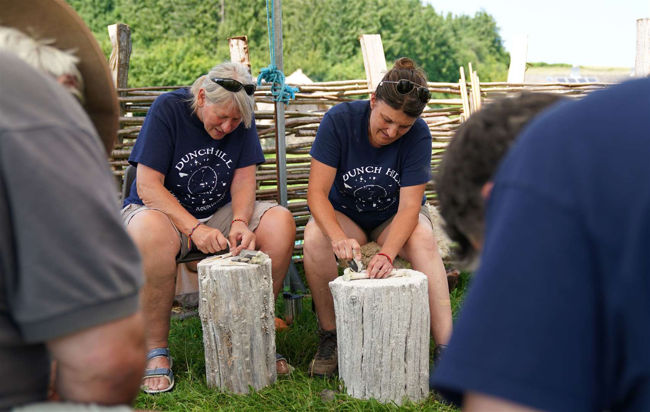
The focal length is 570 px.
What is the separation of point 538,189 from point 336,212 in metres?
2.68

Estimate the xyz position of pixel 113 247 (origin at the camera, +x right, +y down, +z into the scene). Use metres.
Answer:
(-0.35, 0.07, 0.94)

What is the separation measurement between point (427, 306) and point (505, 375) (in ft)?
6.77

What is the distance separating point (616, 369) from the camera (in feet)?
2.42

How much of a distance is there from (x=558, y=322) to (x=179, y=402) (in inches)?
94.0

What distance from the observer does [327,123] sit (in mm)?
3232

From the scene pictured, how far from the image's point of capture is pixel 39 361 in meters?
1.02

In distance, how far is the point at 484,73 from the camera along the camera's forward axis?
44.3m

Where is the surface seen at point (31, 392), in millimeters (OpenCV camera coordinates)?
(-520, 331, 1011)

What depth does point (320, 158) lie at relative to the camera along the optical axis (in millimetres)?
3201

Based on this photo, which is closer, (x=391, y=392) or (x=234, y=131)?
(x=391, y=392)

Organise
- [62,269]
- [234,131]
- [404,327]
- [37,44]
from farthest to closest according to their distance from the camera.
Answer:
[234,131], [404,327], [37,44], [62,269]

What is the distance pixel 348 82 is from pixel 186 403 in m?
3.57

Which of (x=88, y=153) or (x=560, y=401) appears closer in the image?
(x=560, y=401)

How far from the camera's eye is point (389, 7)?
47.1 metres

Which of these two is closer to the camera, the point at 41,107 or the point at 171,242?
the point at 41,107

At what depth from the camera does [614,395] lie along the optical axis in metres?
0.76

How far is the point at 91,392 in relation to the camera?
97cm

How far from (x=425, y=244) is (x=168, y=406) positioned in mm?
1541

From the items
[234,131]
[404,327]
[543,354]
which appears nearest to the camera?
[543,354]

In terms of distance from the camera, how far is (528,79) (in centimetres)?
5034

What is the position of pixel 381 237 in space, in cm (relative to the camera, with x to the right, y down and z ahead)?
(33, 19, 333)

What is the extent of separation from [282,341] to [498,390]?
2.79 m
